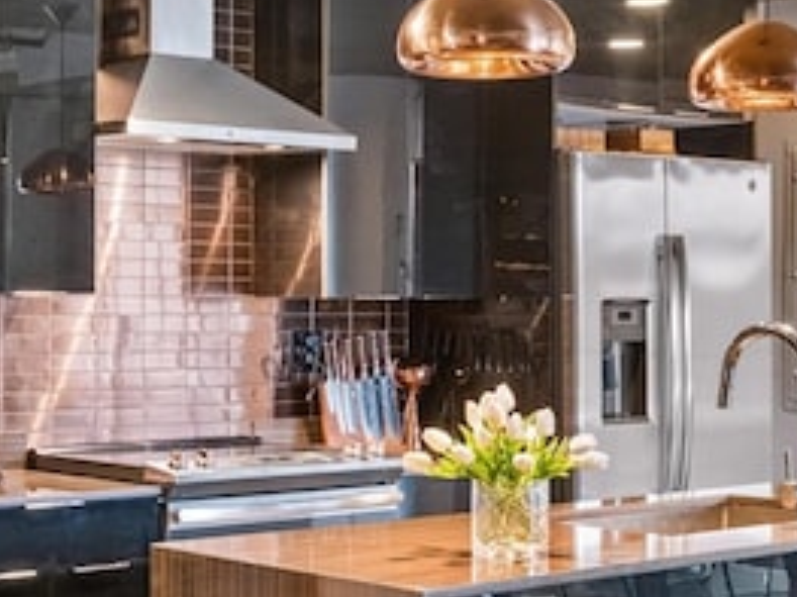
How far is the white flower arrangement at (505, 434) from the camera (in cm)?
352.5
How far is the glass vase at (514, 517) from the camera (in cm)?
349.4
